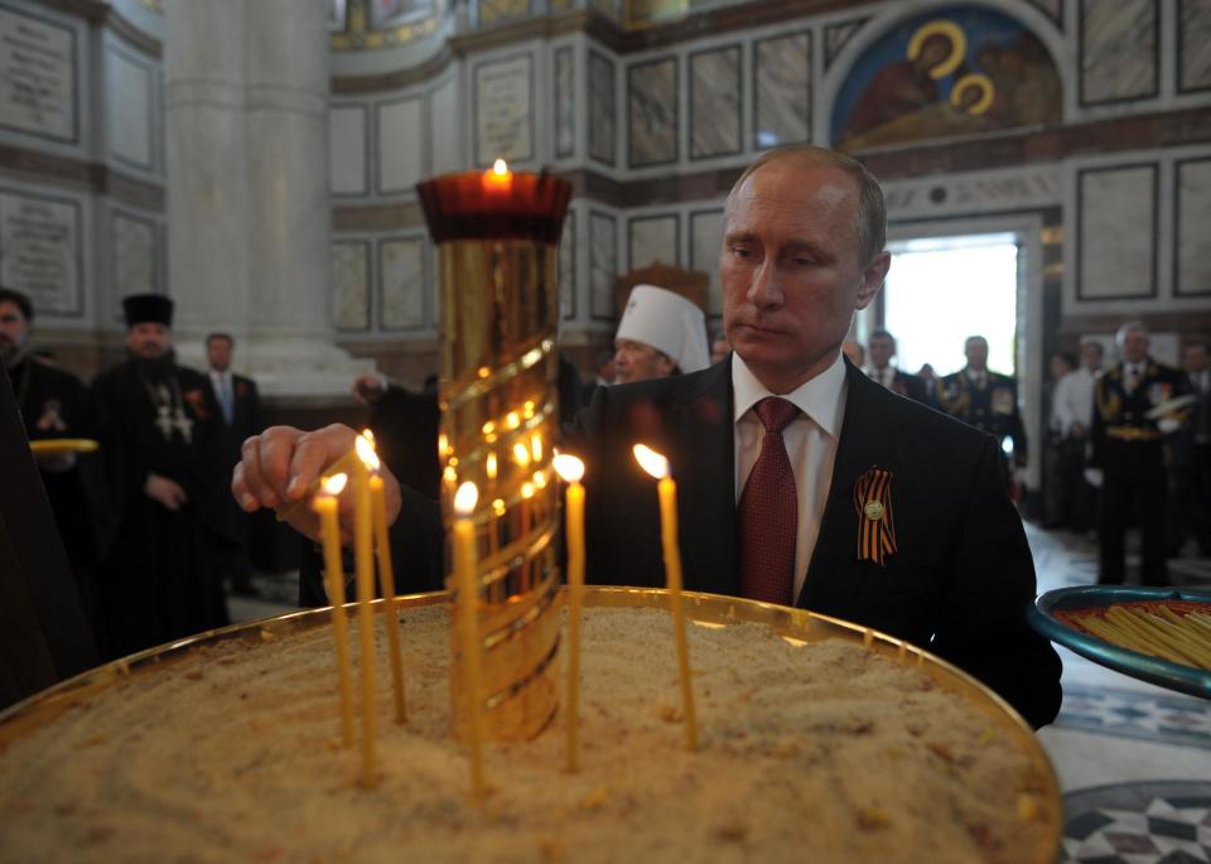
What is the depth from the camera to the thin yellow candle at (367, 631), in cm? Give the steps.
Opposite edges: (360, 436), (371, 782)
Real size across the line of sight: about 24.1 cm
Size in the image = sqrt((371 - 360)^2 + (782 - 436)^2) = 346 px
Focal length: about 920 px
Distance from the camera = focal length * real size / size in the image = 920 * 24.1 / 346 = 64.1 cm
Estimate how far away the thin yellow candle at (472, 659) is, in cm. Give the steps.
Opposite edges: (462, 483), (474, 793)
Real size across the line of sight: about 19.6 cm
Size in the image = sqrt((474 - 462)^2 + (793 - 483)^2) = 310 px
Distance from the camera = focal length * real size / size in the image = 920 * 19.6 / 310 = 58.2 cm
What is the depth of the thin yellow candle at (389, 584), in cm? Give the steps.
Opposite edges: (374, 475), (402, 723)
Real size across the line of sight: about 21.8 cm
Size in the image = sqrt((402 - 374)^2 + (723 - 475)^2) = 250 px
Distance from the camera = focal length * real size / size in the image = 920 * 21.8 / 250 = 80.2 cm
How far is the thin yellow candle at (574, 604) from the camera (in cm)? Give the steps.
Opposite edges: (565, 454), (579, 768)
Real size across the line of sight: about 22.3 cm
Size in the image = sqrt((579 - 565)^2 + (768 - 454)^2) = 314 px
Distance from the camera = focal length * real size / size in the image = 920 * 22.3 / 314 = 65.3 cm
